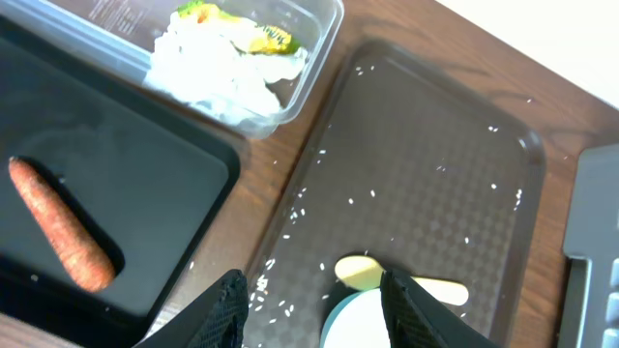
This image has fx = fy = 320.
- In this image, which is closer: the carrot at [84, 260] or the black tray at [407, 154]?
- The carrot.
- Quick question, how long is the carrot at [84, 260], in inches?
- 5.0 in.
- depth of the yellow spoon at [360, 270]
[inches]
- 12.9 in.
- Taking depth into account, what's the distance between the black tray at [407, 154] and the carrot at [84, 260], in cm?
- 33.1 cm.
